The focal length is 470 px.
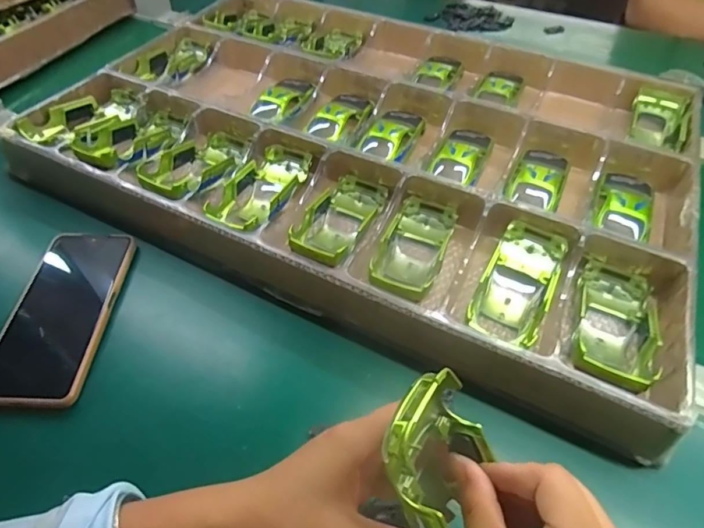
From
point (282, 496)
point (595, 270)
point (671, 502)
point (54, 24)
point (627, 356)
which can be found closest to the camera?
point (282, 496)

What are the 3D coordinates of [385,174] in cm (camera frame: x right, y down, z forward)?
(3.2, -8.8, 46.0)

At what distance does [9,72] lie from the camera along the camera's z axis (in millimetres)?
592

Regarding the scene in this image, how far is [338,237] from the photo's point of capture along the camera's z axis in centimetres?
44.4

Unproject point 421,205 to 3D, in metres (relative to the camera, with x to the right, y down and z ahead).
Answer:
(0.067, -0.058, 0.462)

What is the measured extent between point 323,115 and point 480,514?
1.373ft

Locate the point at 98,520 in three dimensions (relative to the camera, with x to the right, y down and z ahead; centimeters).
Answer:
(-13.2, 13.3, 23.8)

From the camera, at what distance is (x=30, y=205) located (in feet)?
1.764

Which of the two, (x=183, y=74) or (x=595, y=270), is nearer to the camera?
(x=595, y=270)

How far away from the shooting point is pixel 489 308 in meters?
0.396

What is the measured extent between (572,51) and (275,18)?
45.8 cm

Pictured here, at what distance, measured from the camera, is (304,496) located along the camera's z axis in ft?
0.748

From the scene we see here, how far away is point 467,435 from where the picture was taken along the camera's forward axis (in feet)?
0.791

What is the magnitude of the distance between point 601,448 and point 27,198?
2.094 ft

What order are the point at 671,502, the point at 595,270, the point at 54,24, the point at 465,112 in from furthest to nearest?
1. the point at 54,24
2. the point at 465,112
3. the point at 595,270
4. the point at 671,502

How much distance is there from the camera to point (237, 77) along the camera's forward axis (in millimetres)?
638

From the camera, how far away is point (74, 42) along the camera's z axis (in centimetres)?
67.1

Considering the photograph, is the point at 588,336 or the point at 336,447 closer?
the point at 336,447

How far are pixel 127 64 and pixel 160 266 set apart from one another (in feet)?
0.986

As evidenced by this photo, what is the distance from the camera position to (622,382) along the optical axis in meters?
0.325

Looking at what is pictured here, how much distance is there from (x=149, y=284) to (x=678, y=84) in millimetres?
632

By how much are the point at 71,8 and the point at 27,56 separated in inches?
4.31

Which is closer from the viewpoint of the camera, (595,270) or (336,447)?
(336,447)
